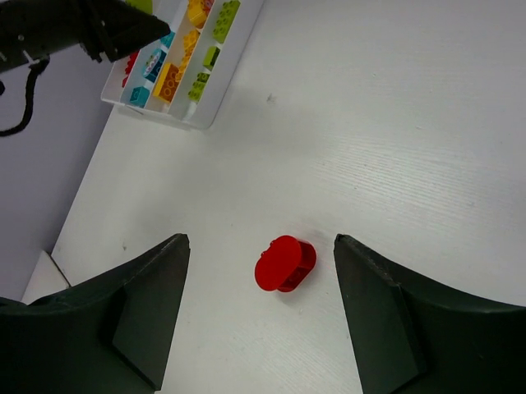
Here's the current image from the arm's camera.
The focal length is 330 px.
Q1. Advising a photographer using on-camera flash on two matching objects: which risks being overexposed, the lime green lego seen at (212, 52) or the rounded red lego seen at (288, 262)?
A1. The rounded red lego

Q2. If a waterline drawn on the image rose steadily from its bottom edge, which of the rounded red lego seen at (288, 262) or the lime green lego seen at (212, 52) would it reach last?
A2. The lime green lego

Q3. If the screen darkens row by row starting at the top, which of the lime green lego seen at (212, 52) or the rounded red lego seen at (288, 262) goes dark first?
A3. The lime green lego

